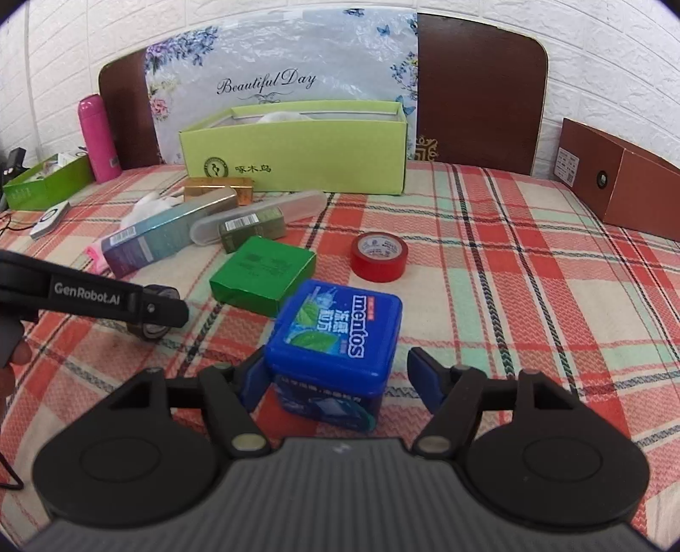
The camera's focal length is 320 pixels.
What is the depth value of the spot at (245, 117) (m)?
0.458 m
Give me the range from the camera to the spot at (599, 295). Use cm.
22.4 cm
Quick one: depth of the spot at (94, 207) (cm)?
39.0 cm
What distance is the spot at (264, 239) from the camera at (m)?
0.258 m
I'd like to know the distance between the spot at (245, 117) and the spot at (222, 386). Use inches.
19.4 in
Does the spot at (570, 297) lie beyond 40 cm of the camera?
No
